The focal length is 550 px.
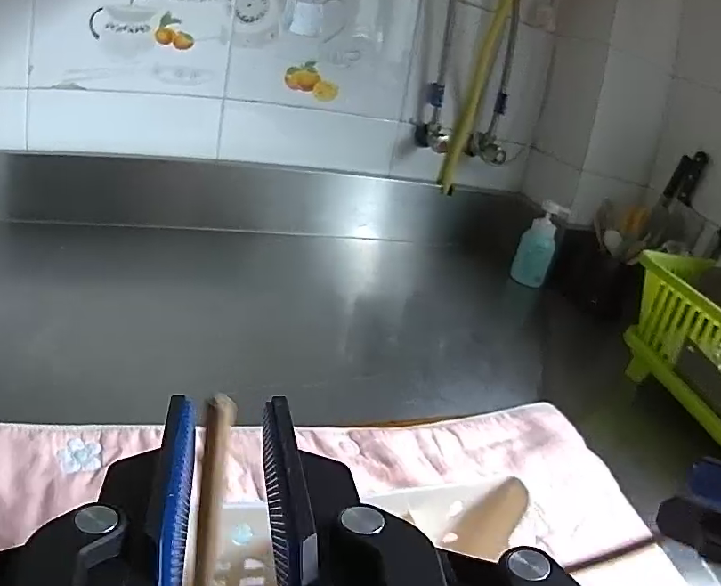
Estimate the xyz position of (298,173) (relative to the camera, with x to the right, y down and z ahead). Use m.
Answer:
(-0.107, -0.214, 0.965)

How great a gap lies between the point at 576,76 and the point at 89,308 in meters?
0.977

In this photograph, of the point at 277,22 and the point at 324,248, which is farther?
the point at 324,248

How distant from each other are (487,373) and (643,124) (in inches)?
27.44

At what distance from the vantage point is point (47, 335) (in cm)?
55.5

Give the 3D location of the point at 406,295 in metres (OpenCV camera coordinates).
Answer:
(0.074, 0.004, 0.877)

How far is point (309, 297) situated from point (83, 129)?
47.1cm

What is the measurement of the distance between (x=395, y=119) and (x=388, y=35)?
16.1 cm

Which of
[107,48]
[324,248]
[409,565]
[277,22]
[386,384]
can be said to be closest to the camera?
[409,565]

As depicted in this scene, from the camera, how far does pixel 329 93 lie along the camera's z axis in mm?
934

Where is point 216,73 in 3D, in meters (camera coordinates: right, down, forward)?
(-0.228, -0.368, 0.844)

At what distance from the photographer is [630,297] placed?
0.958 meters

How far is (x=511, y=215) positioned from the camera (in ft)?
3.776

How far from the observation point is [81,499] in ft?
1.204

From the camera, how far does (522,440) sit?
57.4 centimetres

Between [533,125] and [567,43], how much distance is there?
0.194m

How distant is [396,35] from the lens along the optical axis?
922mm

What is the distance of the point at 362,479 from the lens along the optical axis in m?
0.475

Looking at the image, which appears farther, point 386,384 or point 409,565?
point 386,384

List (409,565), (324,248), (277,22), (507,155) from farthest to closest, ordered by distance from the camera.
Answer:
(507,155), (324,248), (277,22), (409,565)

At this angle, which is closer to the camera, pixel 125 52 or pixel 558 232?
pixel 125 52

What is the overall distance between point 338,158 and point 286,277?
0.287 m

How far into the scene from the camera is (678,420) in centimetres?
71.3
